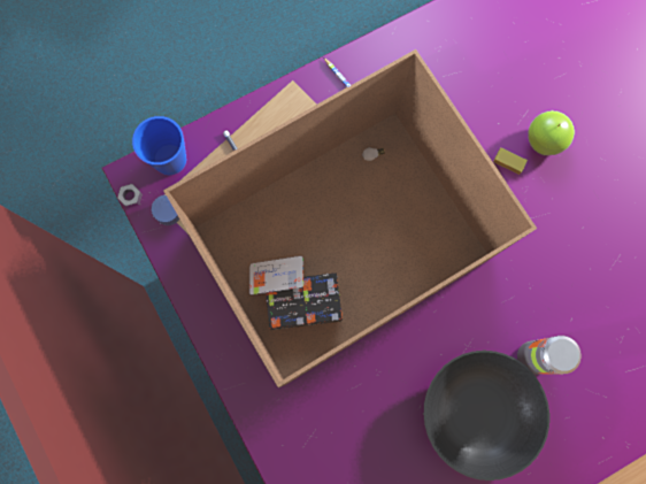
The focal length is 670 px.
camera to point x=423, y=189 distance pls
The scene depth at point x=423, y=189 is 113.2 centimetres.
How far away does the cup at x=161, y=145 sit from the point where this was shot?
In this image, the depth of the cup at x=161, y=145 is roughly 113.0 centimetres.
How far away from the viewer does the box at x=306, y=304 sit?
The box at x=306, y=304 appears at a camera distance of 104.5 centimetres.
